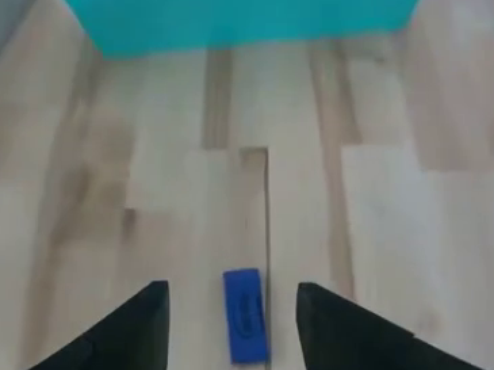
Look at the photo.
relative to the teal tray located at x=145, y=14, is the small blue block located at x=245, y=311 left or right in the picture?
Right

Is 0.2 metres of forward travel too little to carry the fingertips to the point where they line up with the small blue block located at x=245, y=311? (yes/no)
No

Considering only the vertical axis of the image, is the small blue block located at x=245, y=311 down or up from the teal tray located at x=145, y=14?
Down

